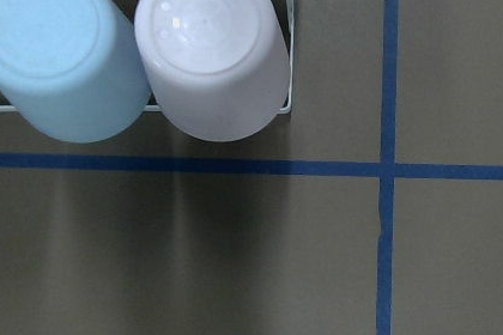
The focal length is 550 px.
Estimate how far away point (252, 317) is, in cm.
37.1
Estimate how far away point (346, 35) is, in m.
0.385
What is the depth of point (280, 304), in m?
0.372
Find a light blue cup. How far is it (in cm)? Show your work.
Pixel: (54, 43)
Endpoints: (7, 98), (114, 6)
Size in the image = sqrt((114 - 7)**2 + (98 - 6)**2) = 141 px
True size ~ 6.1 cm
Distance from the camera = focal length * true size / size in the image = 550 * 6.1 / 141 = 23.8 cm
